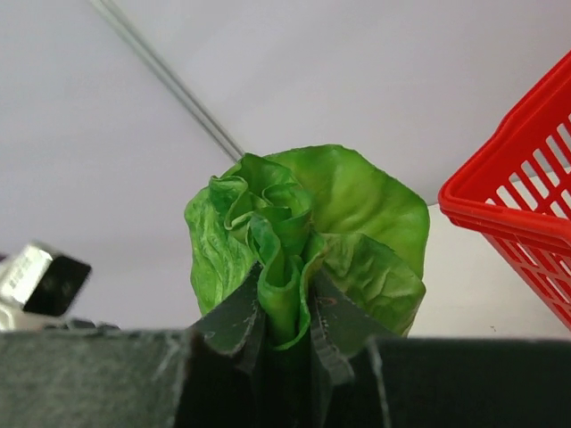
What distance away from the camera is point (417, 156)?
2.422 ft

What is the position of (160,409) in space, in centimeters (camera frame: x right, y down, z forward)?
(-0.9, 1.5, 2.9)

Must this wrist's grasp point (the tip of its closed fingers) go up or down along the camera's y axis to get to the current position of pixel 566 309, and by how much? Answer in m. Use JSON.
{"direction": "down", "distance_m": 0.062}

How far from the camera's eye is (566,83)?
0.326 m

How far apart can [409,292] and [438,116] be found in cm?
61.0

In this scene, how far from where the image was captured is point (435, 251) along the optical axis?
0.645 metres

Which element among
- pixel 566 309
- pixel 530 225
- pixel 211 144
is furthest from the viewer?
pixel 211 144

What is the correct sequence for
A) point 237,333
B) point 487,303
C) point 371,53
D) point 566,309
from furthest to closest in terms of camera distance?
point 371,53 → point 487,303 → point 566,309 → point 237,333

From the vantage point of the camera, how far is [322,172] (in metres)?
0.147

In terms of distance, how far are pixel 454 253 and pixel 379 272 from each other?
1.757ft

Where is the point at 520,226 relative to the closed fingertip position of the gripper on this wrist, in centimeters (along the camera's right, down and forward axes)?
(14.6, -1.0, 8.4)

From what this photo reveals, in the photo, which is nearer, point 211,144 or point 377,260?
point 377,260

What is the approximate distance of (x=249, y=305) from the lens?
92mm

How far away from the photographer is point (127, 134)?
31.64 inches

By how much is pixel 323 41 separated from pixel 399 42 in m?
0.133

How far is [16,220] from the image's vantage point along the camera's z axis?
0.653 metres

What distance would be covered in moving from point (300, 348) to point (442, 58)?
0.631 metres

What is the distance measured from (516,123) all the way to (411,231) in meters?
0.247

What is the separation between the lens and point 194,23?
0.764m

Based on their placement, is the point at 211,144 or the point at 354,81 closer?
the point at 354,81

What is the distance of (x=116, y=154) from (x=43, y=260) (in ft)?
1.935

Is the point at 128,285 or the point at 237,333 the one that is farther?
the point at 128,285

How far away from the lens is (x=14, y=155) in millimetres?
672

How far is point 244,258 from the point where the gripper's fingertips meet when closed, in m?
0.028

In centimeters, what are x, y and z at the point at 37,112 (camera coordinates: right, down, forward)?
(-46.0, -18.8, 70.8)

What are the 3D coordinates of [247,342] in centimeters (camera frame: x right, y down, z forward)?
(-0.7, 2.3, 6.9)

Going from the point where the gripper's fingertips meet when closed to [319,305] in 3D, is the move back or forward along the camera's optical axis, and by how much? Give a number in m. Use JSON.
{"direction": "back", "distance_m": 0.057}
